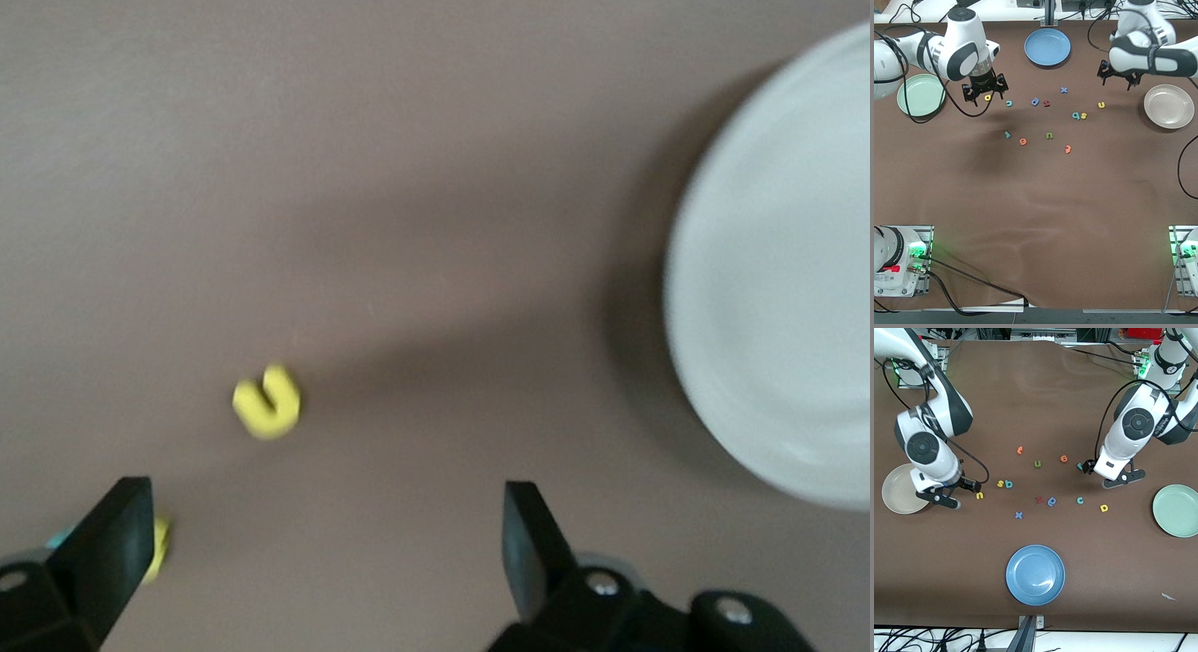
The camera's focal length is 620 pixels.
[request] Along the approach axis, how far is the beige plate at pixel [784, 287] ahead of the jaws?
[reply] 3.9 in.
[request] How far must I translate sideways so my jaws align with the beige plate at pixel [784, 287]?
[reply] Right: 7.3 in.
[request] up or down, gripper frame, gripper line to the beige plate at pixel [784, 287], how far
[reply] Up: 1.7 in.
